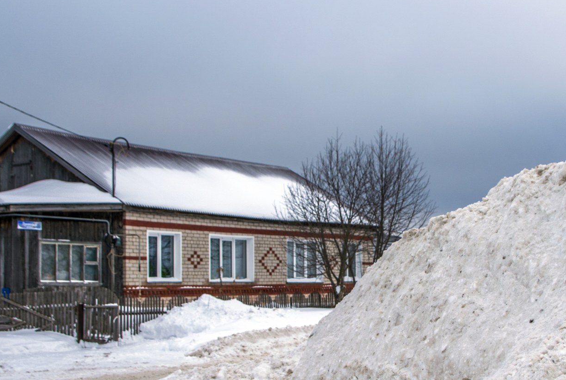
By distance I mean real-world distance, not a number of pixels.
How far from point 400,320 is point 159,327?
39.9 feet

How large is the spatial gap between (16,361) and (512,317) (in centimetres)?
1111

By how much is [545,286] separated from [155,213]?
19.2 metres

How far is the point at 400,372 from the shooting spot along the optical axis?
5599 millimetres

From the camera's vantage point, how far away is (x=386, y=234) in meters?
27.8

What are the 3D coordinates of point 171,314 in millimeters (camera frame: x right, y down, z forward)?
(-2910, 3242, 18148)

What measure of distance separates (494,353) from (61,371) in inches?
380

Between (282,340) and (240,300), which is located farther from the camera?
(240,300)

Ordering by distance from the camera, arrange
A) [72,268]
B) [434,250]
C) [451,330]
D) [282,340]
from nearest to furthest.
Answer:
[451,330], [434,250], [282,340], [72,268]

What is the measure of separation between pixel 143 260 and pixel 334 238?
24.4 ft

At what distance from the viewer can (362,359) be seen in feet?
20.0

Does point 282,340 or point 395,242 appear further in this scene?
point 282,340

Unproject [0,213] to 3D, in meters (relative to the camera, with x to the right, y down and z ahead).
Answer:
(-8.30, 0.68, 20.53)

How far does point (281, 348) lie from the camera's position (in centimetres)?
1445

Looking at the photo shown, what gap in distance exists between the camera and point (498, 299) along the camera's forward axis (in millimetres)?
5578

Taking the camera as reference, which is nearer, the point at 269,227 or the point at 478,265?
the point at 478,265

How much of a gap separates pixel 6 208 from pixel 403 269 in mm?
16230

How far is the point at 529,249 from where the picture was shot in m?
5.80

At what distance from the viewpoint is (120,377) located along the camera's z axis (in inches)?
457

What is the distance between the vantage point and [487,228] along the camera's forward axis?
252 inches

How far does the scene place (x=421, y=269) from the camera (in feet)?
21.8

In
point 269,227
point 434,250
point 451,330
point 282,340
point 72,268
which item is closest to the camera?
point 451,330

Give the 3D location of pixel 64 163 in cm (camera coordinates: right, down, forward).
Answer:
(-746, -91, 2379)
